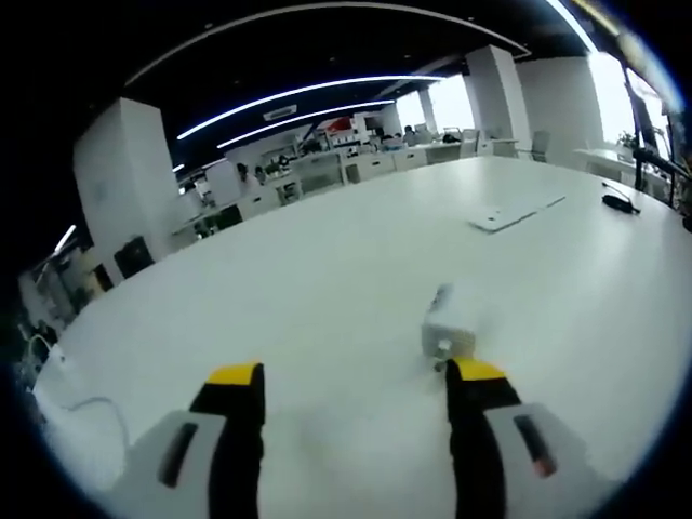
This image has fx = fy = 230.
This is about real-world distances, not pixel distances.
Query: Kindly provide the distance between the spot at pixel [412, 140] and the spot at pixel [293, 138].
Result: 340 cm.
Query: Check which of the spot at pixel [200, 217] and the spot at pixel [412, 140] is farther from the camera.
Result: The spot at pixel [412, 140].
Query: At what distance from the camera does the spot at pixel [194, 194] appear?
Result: 179 cm.
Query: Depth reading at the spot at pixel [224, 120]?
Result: 382 cm.
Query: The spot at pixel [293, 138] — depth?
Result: 525 cm.
